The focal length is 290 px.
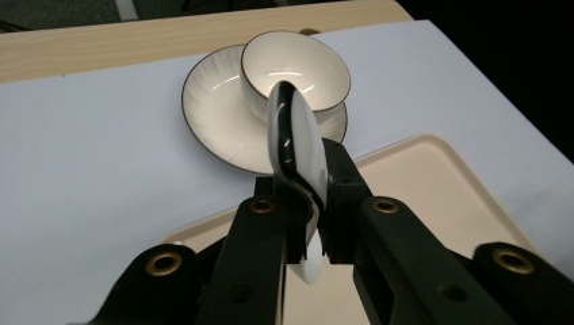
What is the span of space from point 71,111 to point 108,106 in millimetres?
34

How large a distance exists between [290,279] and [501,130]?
401 mm

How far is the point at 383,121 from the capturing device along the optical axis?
39.1 centimetres

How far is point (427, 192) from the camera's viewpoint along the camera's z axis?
347 millimetres

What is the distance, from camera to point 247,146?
314 millimetres

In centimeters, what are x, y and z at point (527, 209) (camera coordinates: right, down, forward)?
(30.9, 6.0, 37.1)

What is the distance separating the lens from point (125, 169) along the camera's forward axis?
27.6 cm

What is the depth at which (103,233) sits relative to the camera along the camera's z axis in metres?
0.244

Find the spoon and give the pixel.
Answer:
[295, 142]

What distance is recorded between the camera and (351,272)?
27.6 cm

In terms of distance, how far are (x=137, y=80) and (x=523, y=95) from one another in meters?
0.805

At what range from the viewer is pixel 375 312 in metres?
0.071

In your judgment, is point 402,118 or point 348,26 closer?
point 402,118

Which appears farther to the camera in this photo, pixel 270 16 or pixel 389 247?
pixel 270 16

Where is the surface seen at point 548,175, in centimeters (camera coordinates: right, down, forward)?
(37.4, 1.9, 41.3)

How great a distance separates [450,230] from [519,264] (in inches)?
12.00

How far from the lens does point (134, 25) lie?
40.6 centimetres

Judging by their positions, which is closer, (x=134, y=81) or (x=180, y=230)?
(x=180, y=230)
